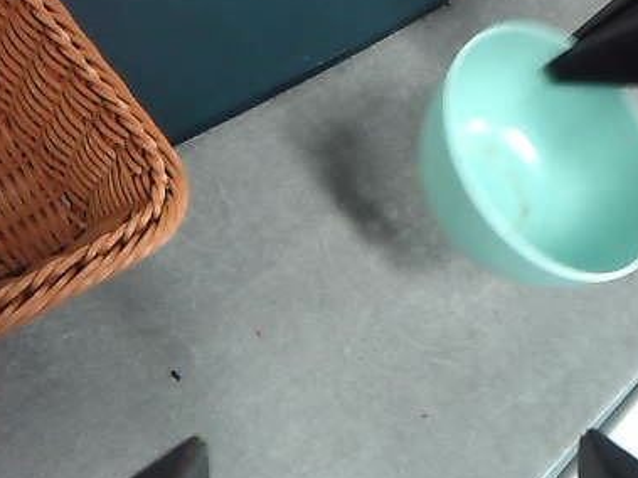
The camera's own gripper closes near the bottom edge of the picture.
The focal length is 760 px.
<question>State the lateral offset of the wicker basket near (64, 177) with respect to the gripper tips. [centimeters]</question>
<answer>15.0 centimeters left</answer>
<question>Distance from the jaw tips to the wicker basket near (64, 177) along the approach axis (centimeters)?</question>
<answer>23.2 centimeters</answer>
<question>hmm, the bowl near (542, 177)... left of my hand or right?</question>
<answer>right</answer>
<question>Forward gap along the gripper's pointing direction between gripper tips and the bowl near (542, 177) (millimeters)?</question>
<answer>295 millimeters</answer>
